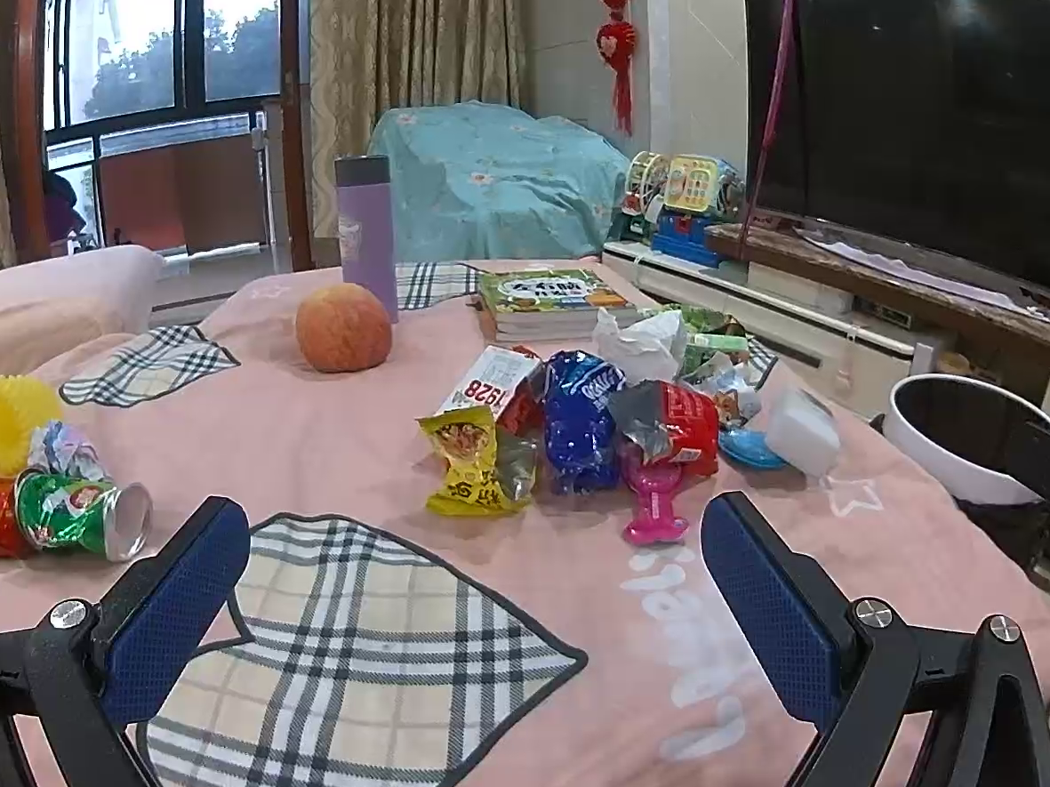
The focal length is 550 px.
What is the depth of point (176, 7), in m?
2.94
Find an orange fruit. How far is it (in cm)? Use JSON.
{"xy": [343, 331], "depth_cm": 49.6}
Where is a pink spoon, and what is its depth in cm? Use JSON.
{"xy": [654, 513], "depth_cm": 29.6}
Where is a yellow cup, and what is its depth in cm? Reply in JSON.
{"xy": [5, 411], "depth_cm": 29.9}
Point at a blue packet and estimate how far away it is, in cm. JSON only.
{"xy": [579, 420], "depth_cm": 33.3}
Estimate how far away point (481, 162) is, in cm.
199.3
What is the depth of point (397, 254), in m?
2.17
